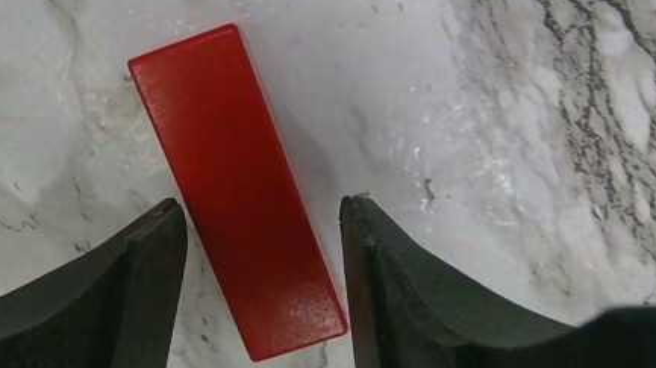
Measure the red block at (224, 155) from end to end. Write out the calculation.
Real span ≈ 8.5 cm
Opposite edges: (181, 42), (299, 347)
Span in pixels = √((299 − 181)² + (347 − 42)²) = 327 px
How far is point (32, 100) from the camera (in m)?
0.157
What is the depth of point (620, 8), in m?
0.155
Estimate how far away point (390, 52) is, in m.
0.156
